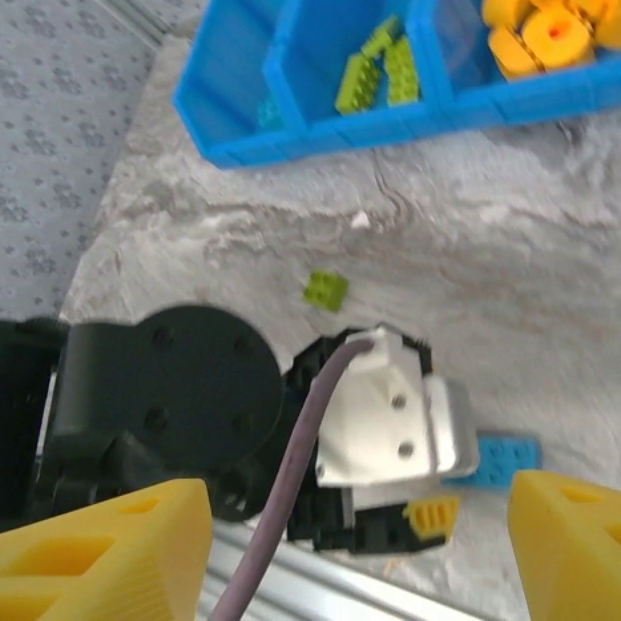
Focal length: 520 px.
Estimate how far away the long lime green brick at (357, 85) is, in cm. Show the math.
Actual size: about 3.7 cm
Edge pixels: (341, 81), (376, 90)
Size in pixels = sqrt((376 - 341)^2 + (90 - 81)^2) = 36 px
Distance from the camera = focal length * actual size / size in pixels = 520 * 3.7 / 36 = 53.4 cm
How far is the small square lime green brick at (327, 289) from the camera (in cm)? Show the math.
Actual size: about 3.5 cm
Edge pixels: (309, 283), (344, 296)
Size in pixels = sqrt((344 - 309)^2 + (296 - 283)^2) = 37 px
Distance from the camera = focal length * actual size / size in pixels = 520 * 3.5 / 37 = 49.2 cm
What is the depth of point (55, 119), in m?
0.818
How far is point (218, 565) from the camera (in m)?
0.456
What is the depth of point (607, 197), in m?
0.374
